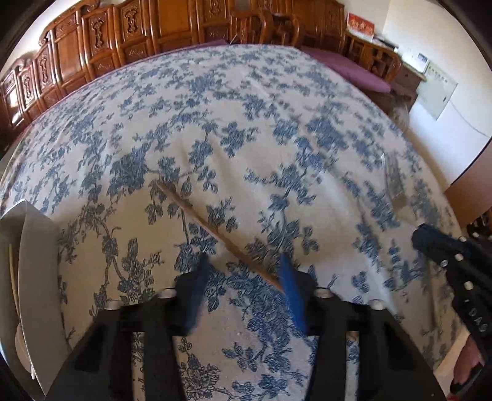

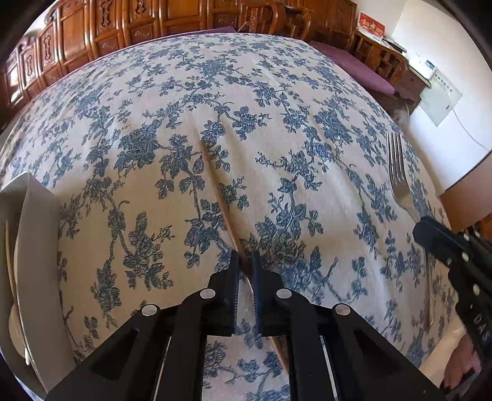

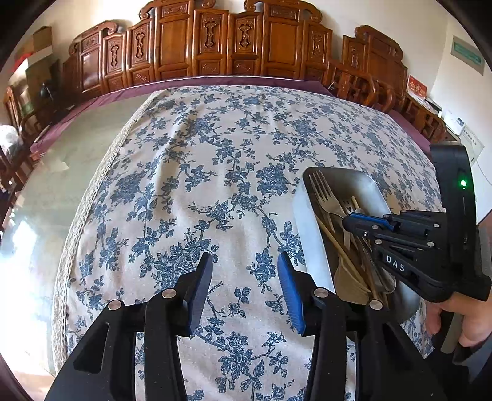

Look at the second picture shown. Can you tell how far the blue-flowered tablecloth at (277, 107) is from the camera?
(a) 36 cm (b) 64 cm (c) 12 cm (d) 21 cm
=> (d) 21 cm
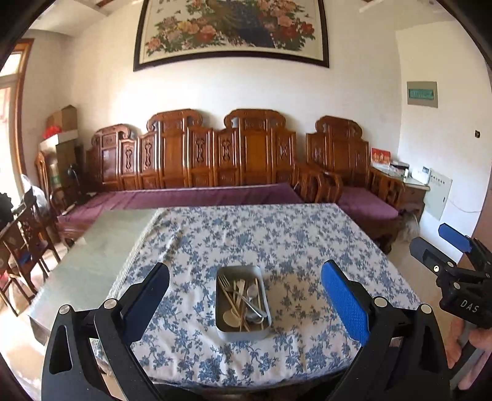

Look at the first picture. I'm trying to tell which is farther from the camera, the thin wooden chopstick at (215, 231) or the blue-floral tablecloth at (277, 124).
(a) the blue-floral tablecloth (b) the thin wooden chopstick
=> (a) the blue-floral tablecloth
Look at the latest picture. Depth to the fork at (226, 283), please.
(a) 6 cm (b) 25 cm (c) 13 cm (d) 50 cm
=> (d) 50 cm
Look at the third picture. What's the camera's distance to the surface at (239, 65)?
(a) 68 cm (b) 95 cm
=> (b) 95 cm
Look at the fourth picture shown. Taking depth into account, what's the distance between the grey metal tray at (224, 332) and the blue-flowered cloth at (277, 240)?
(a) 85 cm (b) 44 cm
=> (b) 44 cm
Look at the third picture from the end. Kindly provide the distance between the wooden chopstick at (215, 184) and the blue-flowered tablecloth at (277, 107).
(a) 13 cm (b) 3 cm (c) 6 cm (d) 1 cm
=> (a) 13 cm
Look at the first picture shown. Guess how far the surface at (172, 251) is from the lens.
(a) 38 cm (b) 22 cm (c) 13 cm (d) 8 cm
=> (c) 13 cm
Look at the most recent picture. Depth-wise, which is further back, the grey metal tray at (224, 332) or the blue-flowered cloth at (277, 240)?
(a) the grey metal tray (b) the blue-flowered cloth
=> (b) the blue-flowered cloth
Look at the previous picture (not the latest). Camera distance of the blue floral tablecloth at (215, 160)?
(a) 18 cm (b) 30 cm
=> (b) 30 cm
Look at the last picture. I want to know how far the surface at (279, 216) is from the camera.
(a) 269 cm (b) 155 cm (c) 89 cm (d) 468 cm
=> (c) 89 cm
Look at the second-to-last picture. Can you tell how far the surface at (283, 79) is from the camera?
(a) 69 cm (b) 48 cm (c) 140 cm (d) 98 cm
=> (d) 98 cm
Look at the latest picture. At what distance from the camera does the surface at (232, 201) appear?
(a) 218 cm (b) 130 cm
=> (b) 130 cm
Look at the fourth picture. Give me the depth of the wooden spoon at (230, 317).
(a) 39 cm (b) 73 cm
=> (a) 39 cm
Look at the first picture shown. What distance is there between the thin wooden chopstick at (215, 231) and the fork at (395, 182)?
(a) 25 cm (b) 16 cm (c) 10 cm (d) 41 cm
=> (b) 16 cm
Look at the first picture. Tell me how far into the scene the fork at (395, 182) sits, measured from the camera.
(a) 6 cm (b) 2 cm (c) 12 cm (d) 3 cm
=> (c) 12 cm
